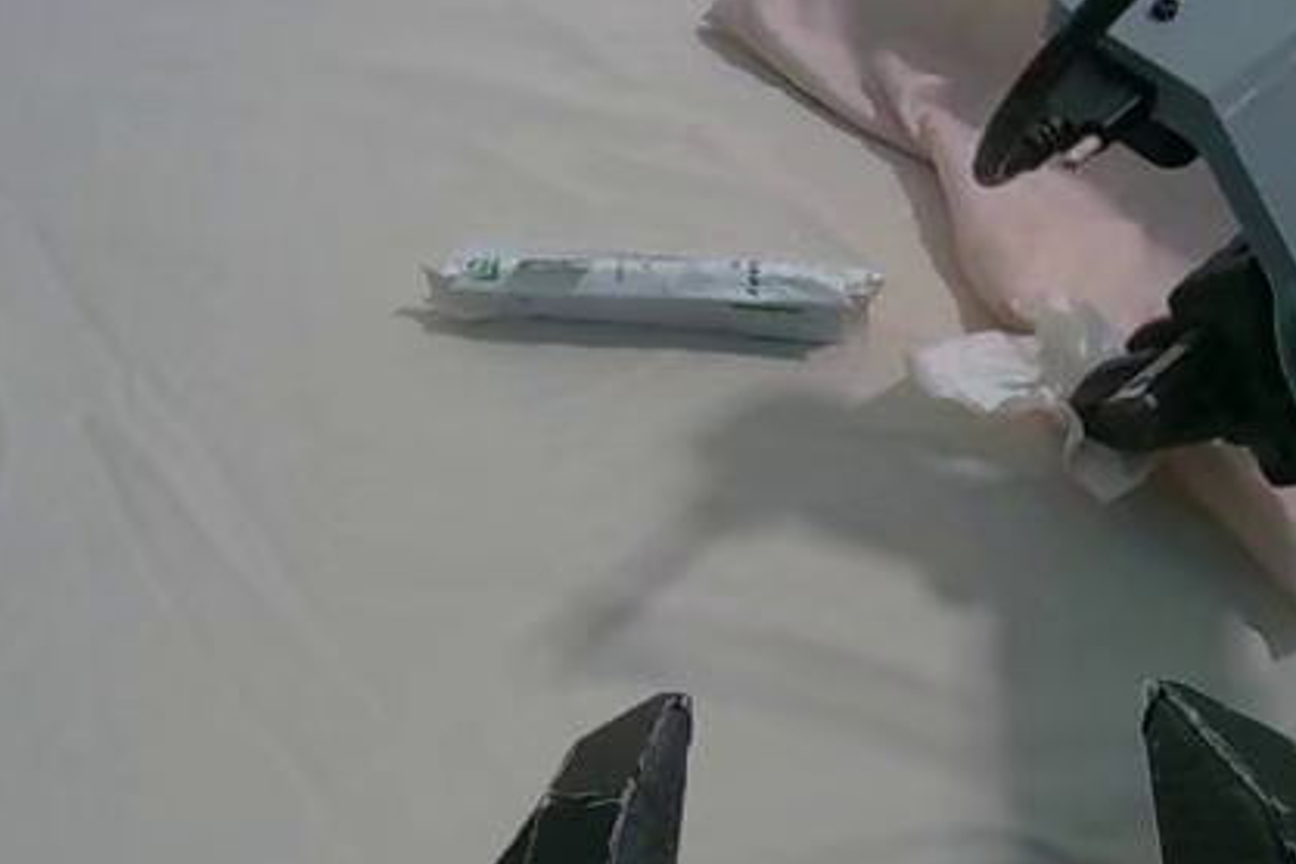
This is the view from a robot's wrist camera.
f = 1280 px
Q1. How long is the wrapper, measured along its longest visible side?
A1. Roughly 14.1 centimetres at its longest.

Q2. Does the wrapper stretch wider than 1 centimetre? Write 1 for yes and 0 for no.
A2. 1

Q3. Compute the norm of the vector from the wrapper to the tissue.
A3. That's roughly 11.4 centimetres.

